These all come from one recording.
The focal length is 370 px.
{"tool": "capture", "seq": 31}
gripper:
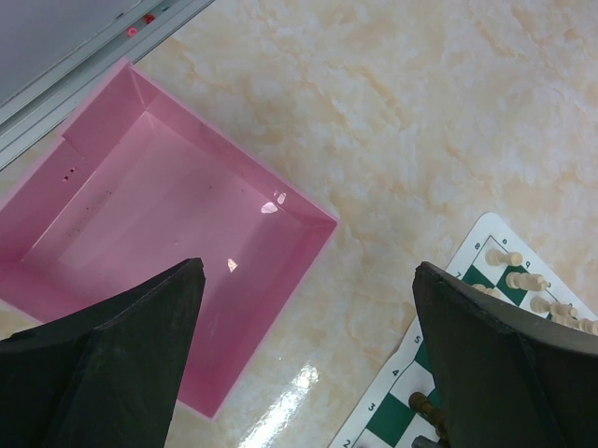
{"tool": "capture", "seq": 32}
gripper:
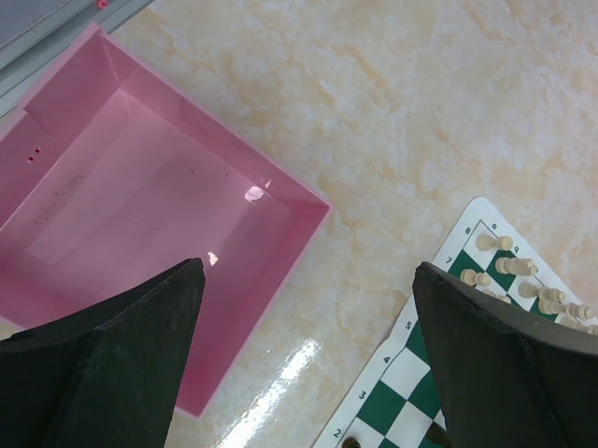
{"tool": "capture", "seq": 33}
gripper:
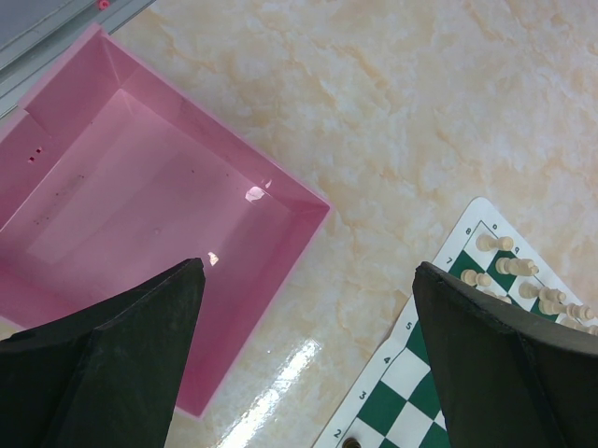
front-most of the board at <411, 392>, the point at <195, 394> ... the point at <195, 394>
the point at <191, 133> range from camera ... 26.4cm
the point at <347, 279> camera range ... 31.6cm
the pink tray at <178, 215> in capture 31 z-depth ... 28.2cm
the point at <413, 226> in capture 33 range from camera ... 34.0cm
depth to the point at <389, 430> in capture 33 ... 32.3cm
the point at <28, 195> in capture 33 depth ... 23.7cm
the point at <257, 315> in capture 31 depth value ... 27.9cm
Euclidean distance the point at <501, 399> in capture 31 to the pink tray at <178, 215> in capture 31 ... 25.0cm
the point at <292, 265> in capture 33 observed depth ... 23.0cm
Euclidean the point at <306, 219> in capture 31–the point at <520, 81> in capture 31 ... 29.4cm
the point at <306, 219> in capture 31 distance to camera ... 29.0cm
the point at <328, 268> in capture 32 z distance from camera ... 31.1cm
